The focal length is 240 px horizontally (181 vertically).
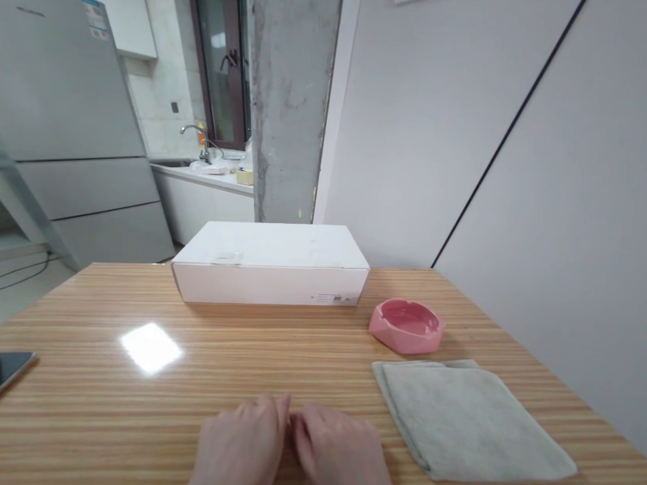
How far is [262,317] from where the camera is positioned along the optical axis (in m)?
0.444

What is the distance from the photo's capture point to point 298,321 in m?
0.446

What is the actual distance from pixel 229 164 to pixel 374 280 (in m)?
1.148

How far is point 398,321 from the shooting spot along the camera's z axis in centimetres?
45.2

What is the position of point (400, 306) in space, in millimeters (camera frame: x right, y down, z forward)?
(134, 151, 457)

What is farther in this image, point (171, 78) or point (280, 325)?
point (171, 78)

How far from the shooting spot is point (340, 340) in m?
0.415

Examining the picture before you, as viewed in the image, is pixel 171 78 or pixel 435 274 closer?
pixel 435 274

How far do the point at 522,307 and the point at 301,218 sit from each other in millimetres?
648

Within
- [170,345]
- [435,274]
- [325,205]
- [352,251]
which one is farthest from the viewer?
[325,205]

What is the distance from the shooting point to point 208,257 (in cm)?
41.3

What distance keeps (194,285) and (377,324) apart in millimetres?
331

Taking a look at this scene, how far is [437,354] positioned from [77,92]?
168.7 cm

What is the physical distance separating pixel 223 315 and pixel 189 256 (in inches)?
6.16

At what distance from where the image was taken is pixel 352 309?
50.4cm

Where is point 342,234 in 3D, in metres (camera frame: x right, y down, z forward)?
(0.041, -0.026, 0.566)

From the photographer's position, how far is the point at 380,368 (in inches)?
14.27

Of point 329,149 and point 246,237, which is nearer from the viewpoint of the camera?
point 246,237

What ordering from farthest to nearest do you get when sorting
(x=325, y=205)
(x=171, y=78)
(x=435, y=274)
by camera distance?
1. (x=171, y=78)
2. (x=325, y=205)
3. (x=435, y=274)

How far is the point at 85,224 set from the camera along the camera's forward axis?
114.0 centimetres

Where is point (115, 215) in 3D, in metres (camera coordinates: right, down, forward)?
(-1.182, -0.202, 1.227)

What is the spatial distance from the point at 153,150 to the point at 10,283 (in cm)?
180.0

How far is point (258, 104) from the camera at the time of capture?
26.11 inches
